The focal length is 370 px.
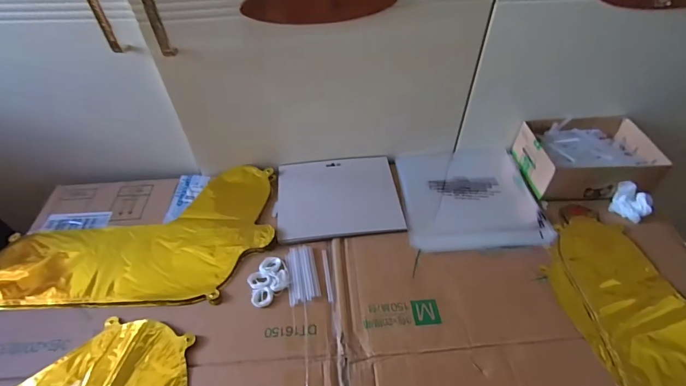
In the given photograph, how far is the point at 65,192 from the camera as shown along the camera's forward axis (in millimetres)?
656

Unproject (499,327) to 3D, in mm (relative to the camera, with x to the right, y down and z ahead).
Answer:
(194, 166, 459)

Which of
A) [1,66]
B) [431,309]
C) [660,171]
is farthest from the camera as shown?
[1,66]

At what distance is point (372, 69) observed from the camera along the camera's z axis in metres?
0.678

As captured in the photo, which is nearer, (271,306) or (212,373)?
(212,373)

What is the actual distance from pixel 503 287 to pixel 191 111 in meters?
0.563

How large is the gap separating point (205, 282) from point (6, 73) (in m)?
0.661

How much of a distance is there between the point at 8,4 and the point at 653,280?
4.143 feet

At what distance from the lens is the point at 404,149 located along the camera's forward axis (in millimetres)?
714

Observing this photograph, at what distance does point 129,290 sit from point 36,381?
13.0 cm

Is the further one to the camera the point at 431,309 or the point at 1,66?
the point at 1,66

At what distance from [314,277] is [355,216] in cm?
12.1

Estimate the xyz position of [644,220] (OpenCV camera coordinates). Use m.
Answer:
(0.473, 0.043, 0.582)

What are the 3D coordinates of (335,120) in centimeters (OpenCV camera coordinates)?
(-1.4, -14.3, 72.6)

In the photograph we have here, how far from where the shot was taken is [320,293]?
1.625ft

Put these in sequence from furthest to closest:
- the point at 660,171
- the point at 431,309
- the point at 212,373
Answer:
the point at 660,171 → the point at 431,309 → the point at 212,373

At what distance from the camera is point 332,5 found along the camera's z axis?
48.6 cm

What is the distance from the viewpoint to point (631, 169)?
1.853ft

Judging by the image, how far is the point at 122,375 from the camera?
1.392 feet

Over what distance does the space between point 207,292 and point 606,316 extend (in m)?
0.509

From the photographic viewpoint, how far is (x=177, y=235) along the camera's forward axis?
1.822ft

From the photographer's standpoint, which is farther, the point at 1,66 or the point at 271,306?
the point at 1,66

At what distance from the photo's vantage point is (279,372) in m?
0.431
